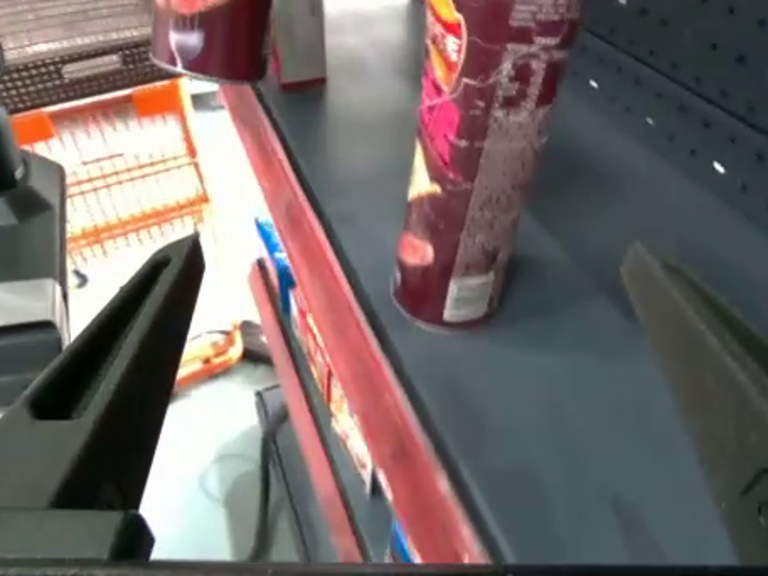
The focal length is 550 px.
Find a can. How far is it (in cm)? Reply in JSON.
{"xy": [209, 2], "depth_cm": 27.9}
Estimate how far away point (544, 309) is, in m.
0.340
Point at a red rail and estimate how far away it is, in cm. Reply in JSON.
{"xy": [426, 507], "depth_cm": 26.3}
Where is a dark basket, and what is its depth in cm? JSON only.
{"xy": [68, 17], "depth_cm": 78.4}
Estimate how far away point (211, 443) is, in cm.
133.8
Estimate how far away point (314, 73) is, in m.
0.530
